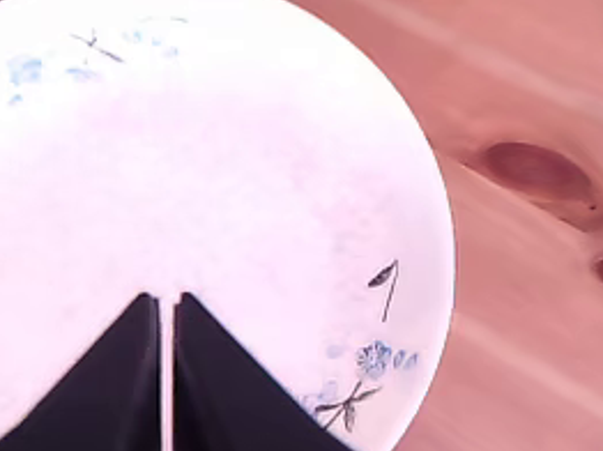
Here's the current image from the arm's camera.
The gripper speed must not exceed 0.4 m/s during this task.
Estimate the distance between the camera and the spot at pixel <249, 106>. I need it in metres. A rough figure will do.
0.36 metres
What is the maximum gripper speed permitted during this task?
The maximum permitted gripper speed is 0.4 m/s.
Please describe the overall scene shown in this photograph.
A white plate decorated with blue flowers and dark leaf motifs lies on a reddish-brown wooden surface with visible knots. The dark fingers of a gripper extend into the view from the lower edge, in front of the plate.
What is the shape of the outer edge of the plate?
The visible outer edge of the plate is curved, consistent with a round shape.
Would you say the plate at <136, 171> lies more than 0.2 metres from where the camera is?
Yes
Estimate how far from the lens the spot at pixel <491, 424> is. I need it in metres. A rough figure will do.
0.34 metres
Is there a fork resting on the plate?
No, there is no fork visible on the plate.
